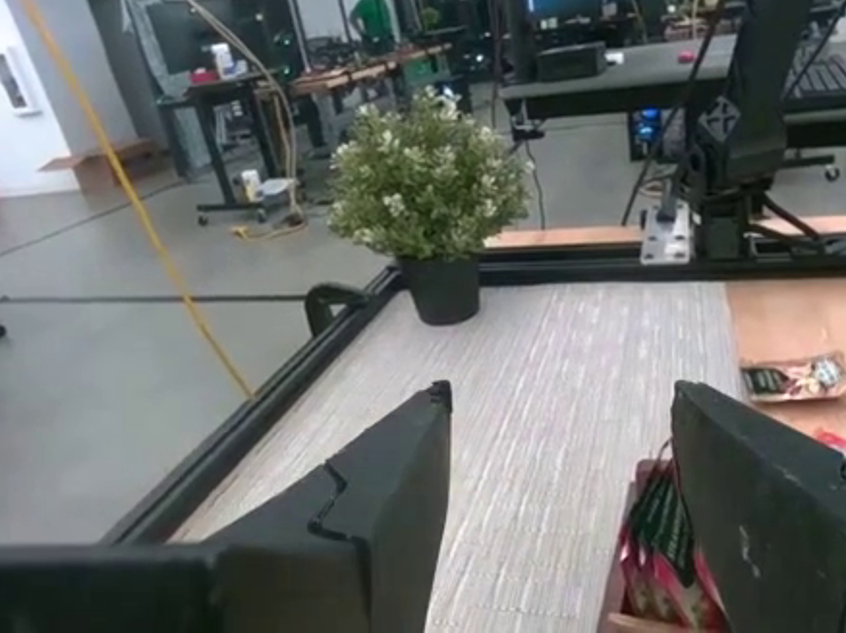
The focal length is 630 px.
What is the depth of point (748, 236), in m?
0.639
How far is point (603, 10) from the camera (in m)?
1.206
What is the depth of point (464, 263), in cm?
59.6
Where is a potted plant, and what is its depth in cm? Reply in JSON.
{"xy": [429, 190], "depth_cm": 53.1}
